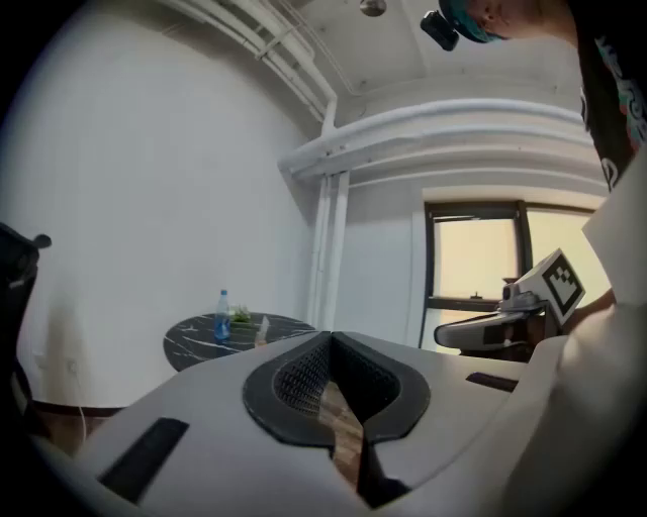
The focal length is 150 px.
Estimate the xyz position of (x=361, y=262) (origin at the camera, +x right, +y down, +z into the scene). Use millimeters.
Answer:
(288, 32, 1240)

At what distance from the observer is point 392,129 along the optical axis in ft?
2.37

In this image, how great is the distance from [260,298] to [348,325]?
76.4cm

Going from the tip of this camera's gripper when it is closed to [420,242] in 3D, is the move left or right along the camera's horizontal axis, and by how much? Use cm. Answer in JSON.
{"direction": "right", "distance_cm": 66.1}

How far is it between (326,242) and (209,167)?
1.02 meters

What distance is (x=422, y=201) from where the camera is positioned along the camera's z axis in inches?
39.61

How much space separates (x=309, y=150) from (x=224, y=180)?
664 mm

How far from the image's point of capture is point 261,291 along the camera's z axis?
117.3 centimetres

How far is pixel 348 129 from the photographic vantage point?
82.4cm

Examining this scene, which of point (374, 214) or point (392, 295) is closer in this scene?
point (392, 295)

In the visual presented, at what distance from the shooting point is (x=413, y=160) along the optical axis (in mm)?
996

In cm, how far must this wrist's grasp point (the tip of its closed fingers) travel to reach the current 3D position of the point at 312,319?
118.0

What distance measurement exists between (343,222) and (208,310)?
1160 mm

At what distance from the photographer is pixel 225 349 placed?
50.3cm

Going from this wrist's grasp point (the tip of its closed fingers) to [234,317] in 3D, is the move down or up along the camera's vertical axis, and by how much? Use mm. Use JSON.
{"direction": "down", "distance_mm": 306}

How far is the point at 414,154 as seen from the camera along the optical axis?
37.11 inches

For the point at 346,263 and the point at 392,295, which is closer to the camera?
the point at 392,295

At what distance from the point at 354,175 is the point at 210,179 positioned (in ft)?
3.91

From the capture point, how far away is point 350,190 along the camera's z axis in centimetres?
138.8

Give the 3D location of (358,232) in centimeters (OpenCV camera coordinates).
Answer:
(27.4, -22.0, 128.8)

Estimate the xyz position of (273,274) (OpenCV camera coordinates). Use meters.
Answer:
(-0.458, 0.138, 1.272)

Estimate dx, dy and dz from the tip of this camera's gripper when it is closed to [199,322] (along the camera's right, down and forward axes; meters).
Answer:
(-0.716, 0.308, 0.561)

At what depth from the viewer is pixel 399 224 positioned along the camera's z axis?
1.10 metres

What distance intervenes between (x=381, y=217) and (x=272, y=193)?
94.8 centimetres

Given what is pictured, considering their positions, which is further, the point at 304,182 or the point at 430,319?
the point at 304,182
